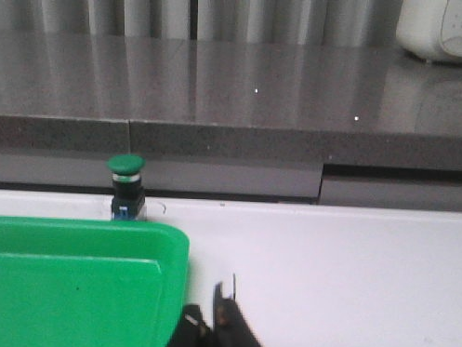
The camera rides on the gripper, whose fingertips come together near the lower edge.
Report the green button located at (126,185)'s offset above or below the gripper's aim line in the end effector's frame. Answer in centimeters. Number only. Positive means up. -6.5
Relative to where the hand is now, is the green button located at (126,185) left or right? left
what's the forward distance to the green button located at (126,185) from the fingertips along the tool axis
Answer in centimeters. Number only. 34.1
